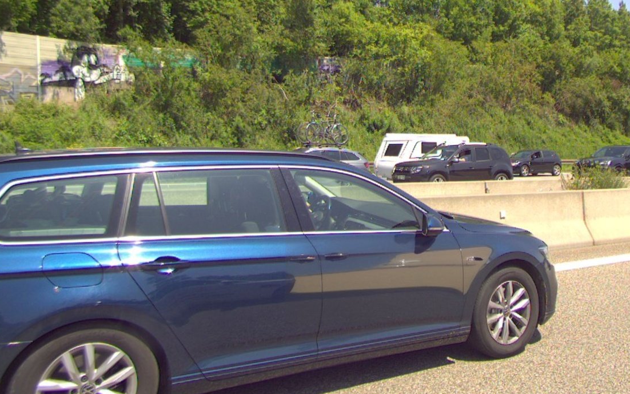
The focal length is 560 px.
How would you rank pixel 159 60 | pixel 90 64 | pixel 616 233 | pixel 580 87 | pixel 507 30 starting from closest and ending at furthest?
pixel 616 233, pixel 90 64, pixel 159 60, pixel 580 87, pixel 507 30

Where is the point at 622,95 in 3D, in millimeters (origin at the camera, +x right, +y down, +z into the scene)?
(28824, -9088, 50411)

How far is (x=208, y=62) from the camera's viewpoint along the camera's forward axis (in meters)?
32.9

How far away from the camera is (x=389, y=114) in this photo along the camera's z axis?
3899 cm

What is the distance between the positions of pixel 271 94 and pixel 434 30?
16.4m

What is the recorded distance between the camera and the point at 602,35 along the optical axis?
59762mm

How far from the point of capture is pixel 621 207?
9211mm

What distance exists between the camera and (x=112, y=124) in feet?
97.0

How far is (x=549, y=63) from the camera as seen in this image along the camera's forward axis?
48.7 metres

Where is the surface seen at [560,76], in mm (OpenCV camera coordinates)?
(23311, -10971, 51232)

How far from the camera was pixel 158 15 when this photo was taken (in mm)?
40827

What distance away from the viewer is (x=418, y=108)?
42415 millimetres

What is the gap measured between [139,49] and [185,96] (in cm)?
400

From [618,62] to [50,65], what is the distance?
51.1 m

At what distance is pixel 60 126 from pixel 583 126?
42873 mm

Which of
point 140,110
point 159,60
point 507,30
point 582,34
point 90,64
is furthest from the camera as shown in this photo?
point 582,34

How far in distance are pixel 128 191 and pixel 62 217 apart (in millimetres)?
1119

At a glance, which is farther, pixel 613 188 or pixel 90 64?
pixel 90 64

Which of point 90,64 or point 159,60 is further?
point 159,60

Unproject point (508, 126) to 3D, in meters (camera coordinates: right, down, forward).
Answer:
(15.65, -5.47, 44.18)

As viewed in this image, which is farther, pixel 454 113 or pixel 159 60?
pixel 454 113

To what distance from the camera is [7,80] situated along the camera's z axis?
2921cm

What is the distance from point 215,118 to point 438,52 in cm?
1795
